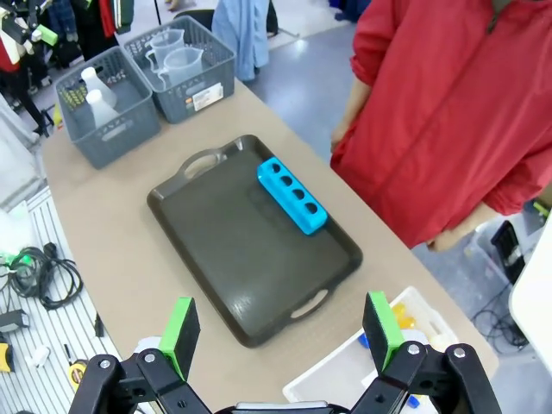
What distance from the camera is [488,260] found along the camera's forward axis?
4.721 ft

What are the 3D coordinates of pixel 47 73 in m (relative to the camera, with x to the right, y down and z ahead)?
(-2.077, -1.264, 2.091)

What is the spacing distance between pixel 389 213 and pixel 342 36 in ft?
7.664

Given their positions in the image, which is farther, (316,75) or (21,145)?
(316,75)

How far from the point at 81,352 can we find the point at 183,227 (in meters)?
0.436

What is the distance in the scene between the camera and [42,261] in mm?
691

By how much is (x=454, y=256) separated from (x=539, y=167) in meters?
1.310

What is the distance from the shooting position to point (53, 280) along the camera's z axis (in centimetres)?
69.7

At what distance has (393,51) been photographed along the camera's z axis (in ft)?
1.747

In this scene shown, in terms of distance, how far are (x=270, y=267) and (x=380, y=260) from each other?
224 mm

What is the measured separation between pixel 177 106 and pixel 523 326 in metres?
0.988

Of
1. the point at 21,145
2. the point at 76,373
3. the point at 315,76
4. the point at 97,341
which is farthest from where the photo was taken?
the point at 315,76

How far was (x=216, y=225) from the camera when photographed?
24.81 inches

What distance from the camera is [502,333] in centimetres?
135.8

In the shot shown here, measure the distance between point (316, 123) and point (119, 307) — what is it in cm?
170.2

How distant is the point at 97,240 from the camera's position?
24.14 inches

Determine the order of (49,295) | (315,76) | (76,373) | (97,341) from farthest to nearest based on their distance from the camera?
(315,76)
(49,295)
(97,341)
(76,373)

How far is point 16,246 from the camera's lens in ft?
2.252

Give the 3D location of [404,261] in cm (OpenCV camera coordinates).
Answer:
(26.3, 10.1, 60.6)

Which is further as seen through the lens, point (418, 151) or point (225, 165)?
point (225, 165)

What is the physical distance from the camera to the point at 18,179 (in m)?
1.560

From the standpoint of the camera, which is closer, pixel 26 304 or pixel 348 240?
pixel 348 240

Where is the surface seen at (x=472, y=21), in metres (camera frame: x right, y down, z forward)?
(0.316, -0.308, 0.366)
